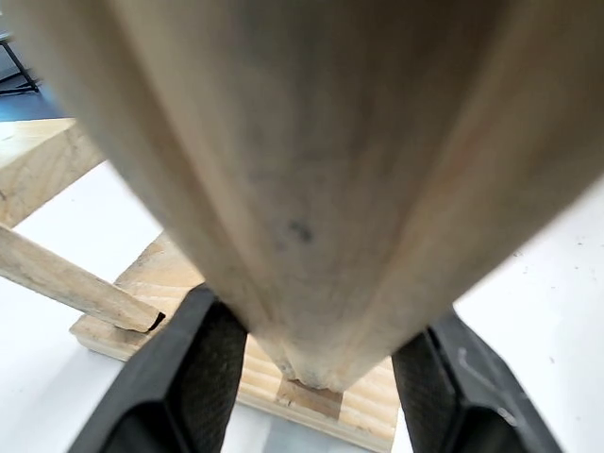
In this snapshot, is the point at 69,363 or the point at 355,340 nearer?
the point at 355,340

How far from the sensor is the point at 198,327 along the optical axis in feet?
0.203

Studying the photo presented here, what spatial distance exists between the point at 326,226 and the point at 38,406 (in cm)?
25.0

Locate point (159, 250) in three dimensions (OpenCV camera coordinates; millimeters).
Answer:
(-127, 2, 238)

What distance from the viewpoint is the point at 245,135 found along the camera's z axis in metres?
0.037

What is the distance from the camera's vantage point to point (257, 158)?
0.127ft

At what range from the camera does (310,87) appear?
0.105 feet

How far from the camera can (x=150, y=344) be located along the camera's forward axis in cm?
6.1

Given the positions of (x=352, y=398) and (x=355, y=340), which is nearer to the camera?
(x=355, y=340)

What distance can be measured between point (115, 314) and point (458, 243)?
0.192 meters

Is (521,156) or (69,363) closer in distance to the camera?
(521,156)

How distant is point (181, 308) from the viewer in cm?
6.7

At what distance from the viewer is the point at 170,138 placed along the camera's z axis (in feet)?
0.131

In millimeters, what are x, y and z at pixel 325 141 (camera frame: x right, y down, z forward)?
(2, -13, 36)

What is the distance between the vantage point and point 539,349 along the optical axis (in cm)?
18.4

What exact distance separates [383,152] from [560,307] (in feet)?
0.795

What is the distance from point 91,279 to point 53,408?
3.99 inches
